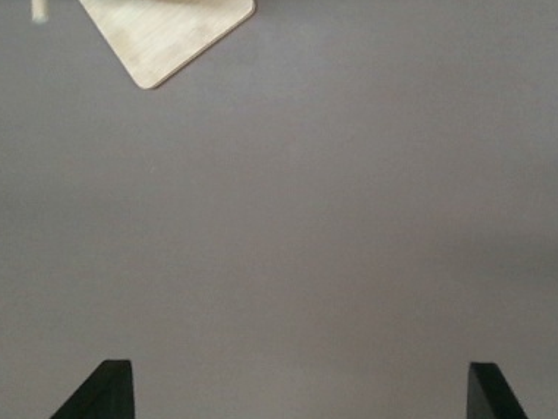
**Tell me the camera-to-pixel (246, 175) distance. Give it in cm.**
64.4

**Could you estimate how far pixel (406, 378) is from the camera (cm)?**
64.9

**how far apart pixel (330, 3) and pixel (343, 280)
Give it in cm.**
30.4

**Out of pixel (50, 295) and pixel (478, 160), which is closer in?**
pixel (478, 160)

